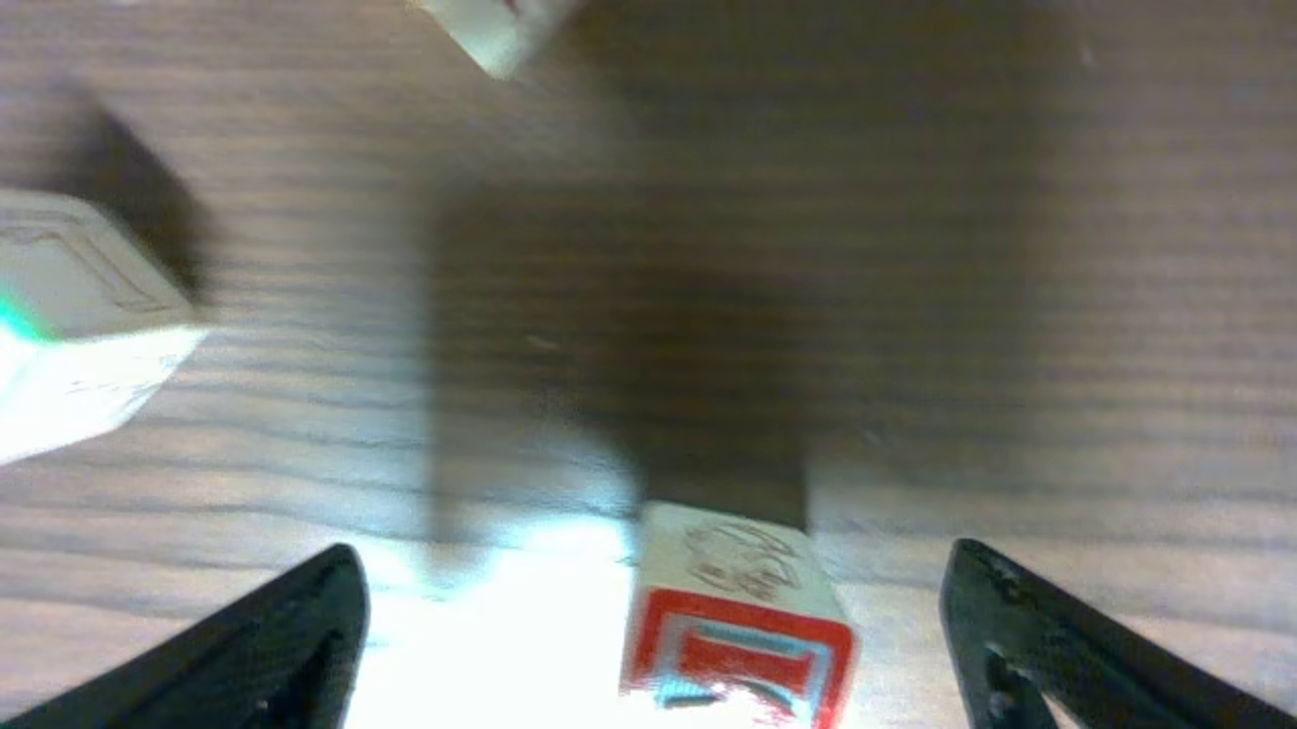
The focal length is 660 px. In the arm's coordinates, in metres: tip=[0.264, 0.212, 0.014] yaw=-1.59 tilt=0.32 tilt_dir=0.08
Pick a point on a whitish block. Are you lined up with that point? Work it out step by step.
Whitish block: pixel (102, 331)
Where the gripper would land: (641, 602)
Gap right in the image ≈ -0.079 m
Gap up in the image ≈ 0.038 m
Image right, in the arm's axes = (cos(yaw), sin(yaw)) = (cos(-1.59), sin(-1.59)) = (-0.019, -1.000)
Image up, in the arm's axes = (-sin(yaw), cos(yaw)) = (1.000, -0.019)
Move = gap right × image right + gap up × image up = -0.079 × (-0.019, -1.000) + 0.038 × (1.000, -0.019) = (0.040, 0.078) m
Target = tip + move = (0.264, 0.212) + (0.040, 0.078) = (0.304, 0.290) m
Distance to move = √(0.040² + 0.078²) = 0.088 m
Lined up (within 0.02 m)? 0.088 ≥ 0.02, so no
